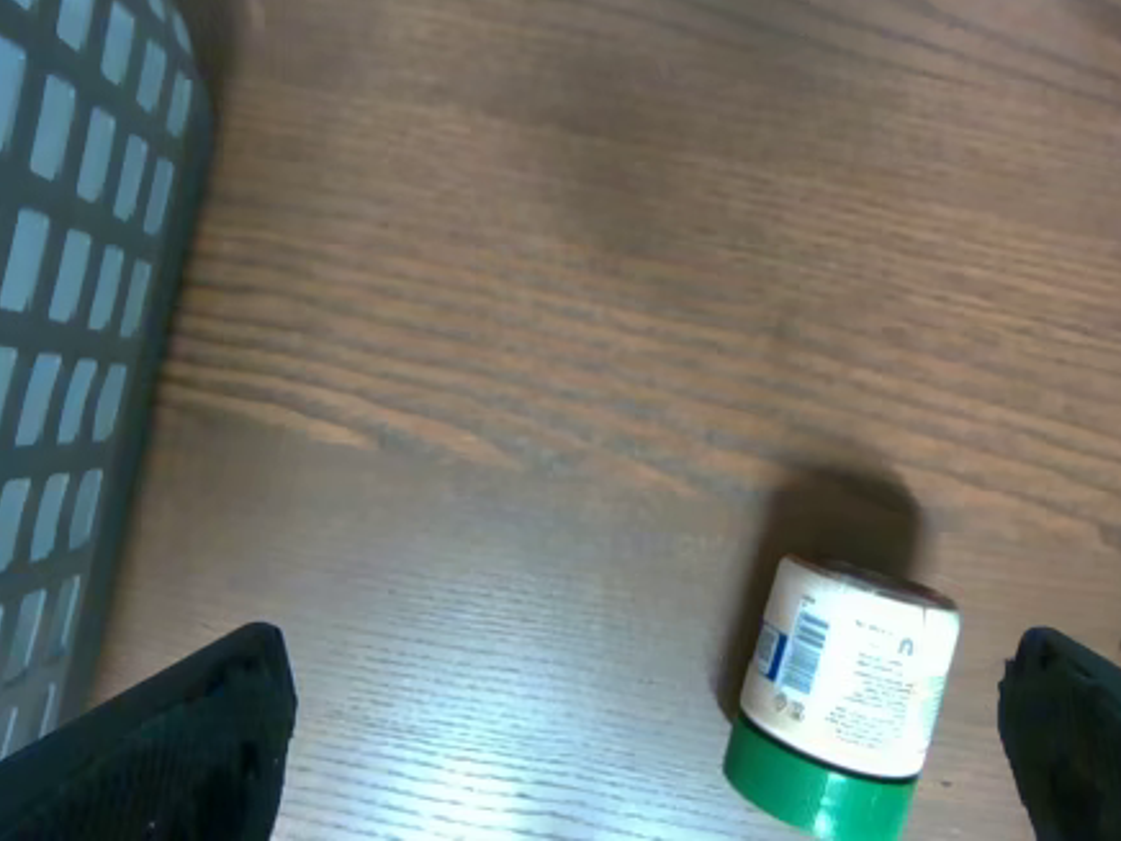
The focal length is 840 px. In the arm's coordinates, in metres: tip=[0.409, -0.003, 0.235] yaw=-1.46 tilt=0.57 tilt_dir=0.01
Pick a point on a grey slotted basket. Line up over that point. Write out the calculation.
Grey slotted basket: pixel (14, 129)
Spot straight below the gripper: (596, 527)
Gap right in the picture ≈ -0.147 m
Gap up in the picture ≈ 0.104 m
Picture right, in the arm's axes = (cos(yaw), sin(yaw)) = (cos(-1.46), sin(-1.46)) = (0.111, -0.994)
Picture up, in the arm's axes = (-sin(yaw), cos(yaw)) = (0.994, 0.111)
Move = gap right * picture right + gap up * picture up = -0.147 * (0.111, -0.994) + 0.104 * (0.994, 0.111) = (0.087, 0.158) m
Goal = tip + move = (0.409, -0.003) + (0.087, 0.158) = (0.496, 0.155) m
Length of the move = sqrt(0.087^2 + 0.158^2) = 0.180 m
Lined up before moving (within 0.02 m)? 0.180 >= 0.02, so no
